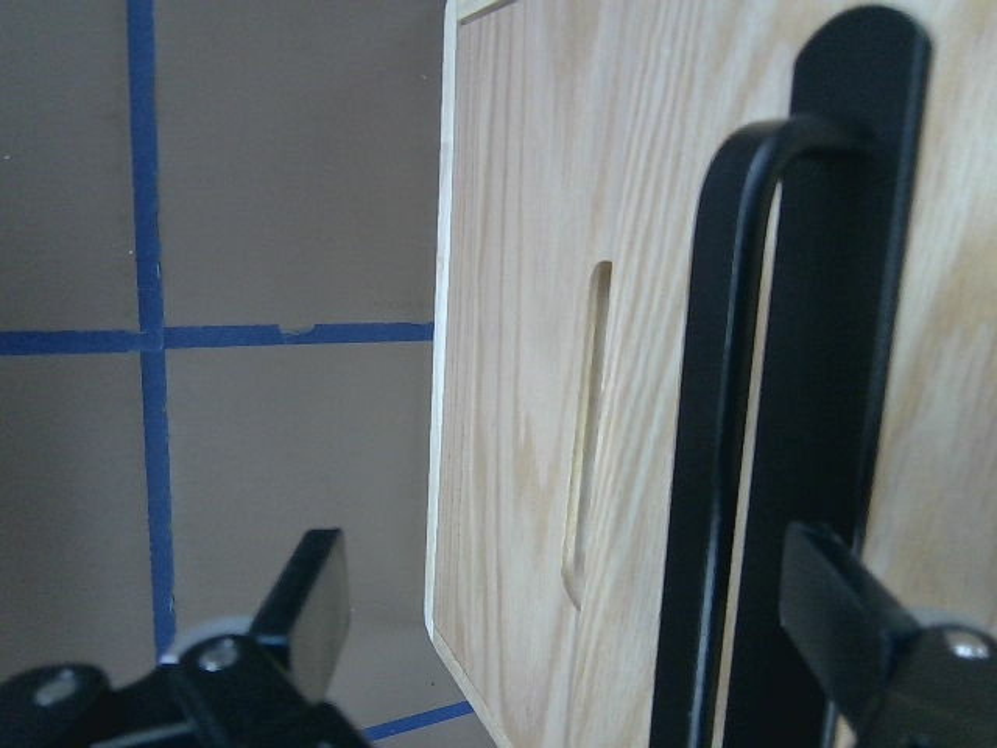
> How far to the side of the end effector does the handle lie? Reply in plain English.
It's 2.8 cm right.
> How much further along its pointing direction must the tool tip go to reach the level of the notch? Reply in plain English.
9.3 cm ahead.
> Looking at the image, how far left or right of the fingertips is the notch? Reply in plain English.
1.3 cm right, roughly.
> According to the camera on the gripper, do we move up or down to point at the handle? Reply in plain English.
Move up in the image.
